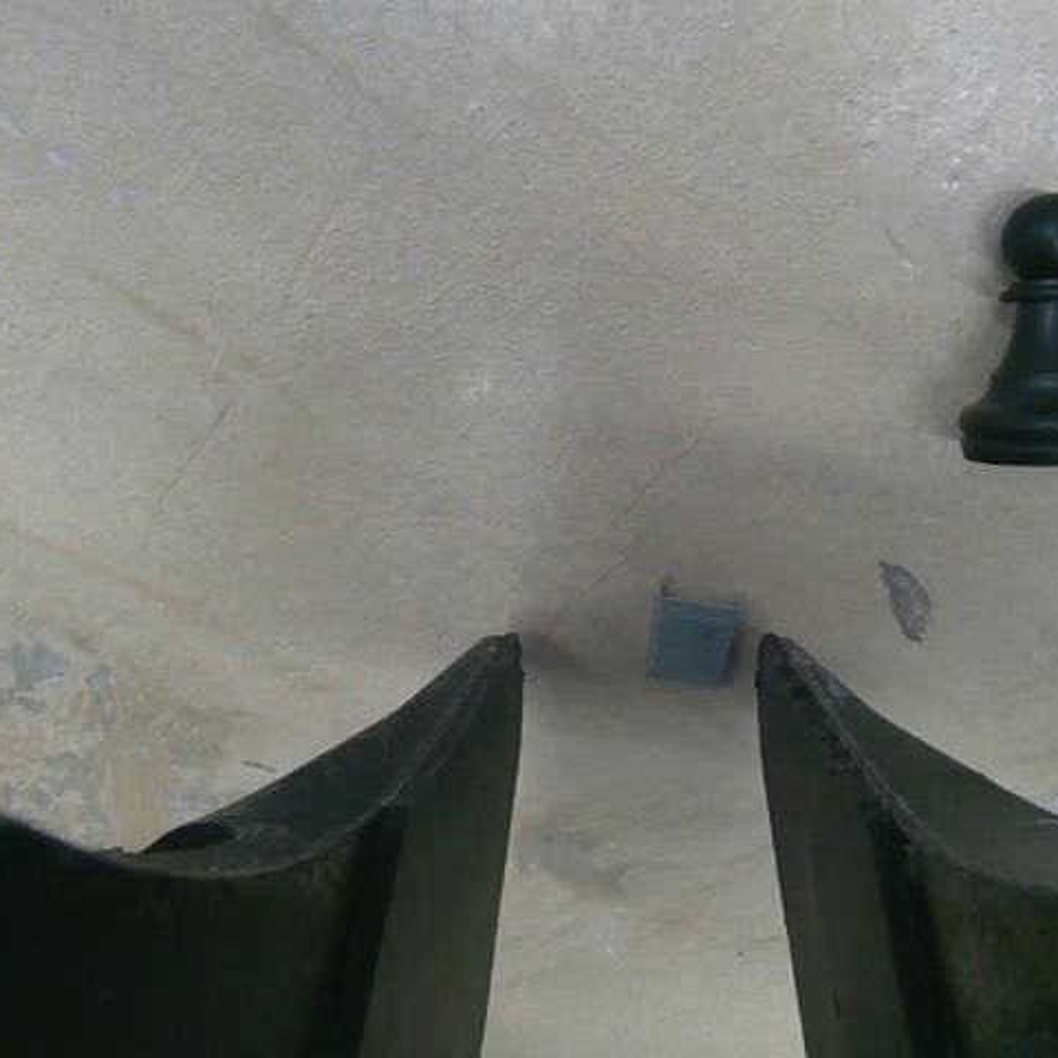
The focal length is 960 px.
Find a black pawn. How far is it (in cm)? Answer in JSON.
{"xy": [1045, 419], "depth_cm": 11.5}
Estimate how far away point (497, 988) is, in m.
0.19
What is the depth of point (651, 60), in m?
0.12
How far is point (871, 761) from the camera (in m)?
0.09
